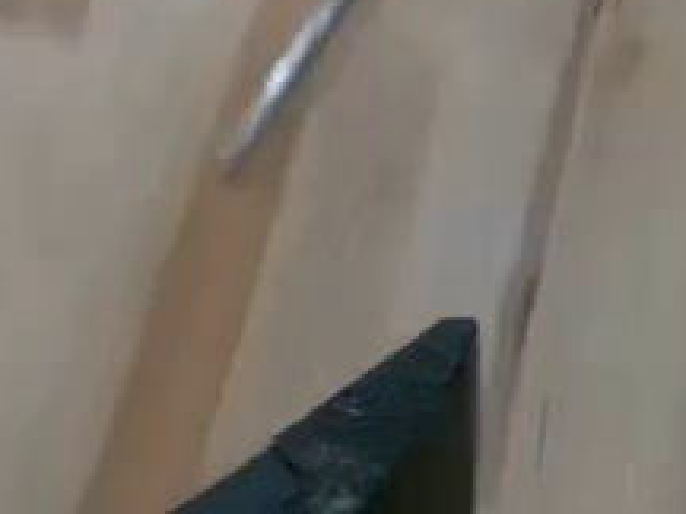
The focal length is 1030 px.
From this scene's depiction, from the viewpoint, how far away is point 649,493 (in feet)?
0.979

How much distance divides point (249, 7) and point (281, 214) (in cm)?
8.0

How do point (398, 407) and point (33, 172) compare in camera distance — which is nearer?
point (398, 407)

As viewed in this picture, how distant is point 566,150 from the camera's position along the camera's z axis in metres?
0.337

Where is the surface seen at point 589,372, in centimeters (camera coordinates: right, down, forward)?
(7.6, 3.6, 31.2)

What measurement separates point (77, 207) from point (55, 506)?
9.4cm

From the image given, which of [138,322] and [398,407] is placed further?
[138,322]

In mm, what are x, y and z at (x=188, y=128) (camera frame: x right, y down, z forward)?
(-50, -44, 358)

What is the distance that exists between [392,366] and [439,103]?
26.5 centimetres

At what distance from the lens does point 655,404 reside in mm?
306

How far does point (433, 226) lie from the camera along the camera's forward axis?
1.099 feet

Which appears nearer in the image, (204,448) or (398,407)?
(398,407)

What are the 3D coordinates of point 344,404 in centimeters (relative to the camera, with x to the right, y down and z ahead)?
(0.1, 1.2, 8.4)

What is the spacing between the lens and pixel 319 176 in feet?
1.137

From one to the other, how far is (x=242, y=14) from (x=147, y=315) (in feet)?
0.365

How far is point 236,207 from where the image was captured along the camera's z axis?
13.64 inches

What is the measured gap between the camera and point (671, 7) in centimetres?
34.9

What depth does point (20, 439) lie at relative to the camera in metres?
0.331

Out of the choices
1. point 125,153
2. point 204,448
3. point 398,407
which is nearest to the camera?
point 398,407

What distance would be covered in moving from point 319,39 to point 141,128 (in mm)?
67

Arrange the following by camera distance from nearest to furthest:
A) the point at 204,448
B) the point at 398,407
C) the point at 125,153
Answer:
the point at 398,407
the point at 204,448
the point at 125,153

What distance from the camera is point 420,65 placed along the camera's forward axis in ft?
1.165
